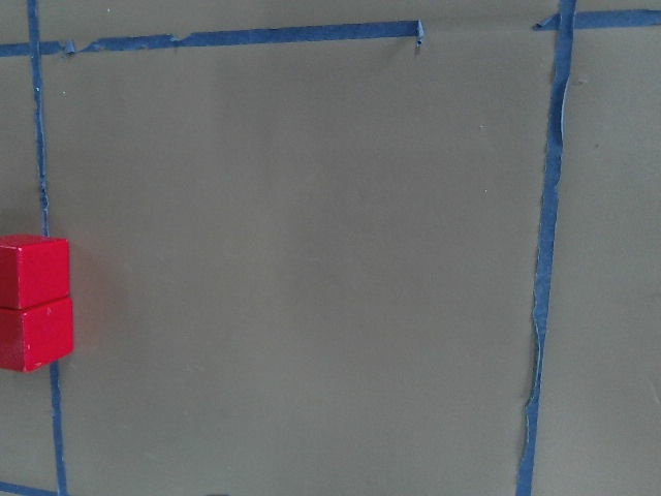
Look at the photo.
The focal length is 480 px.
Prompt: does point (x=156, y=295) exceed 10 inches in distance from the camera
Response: yes

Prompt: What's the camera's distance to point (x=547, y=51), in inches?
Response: approximately 12.0 inches

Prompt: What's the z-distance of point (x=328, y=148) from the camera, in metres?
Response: approximately 0.344 metres

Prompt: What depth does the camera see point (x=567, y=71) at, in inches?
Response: approximately 11.9 inches

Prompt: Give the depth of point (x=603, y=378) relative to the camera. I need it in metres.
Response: approximately 0.324 metres

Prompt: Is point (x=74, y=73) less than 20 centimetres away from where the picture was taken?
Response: no

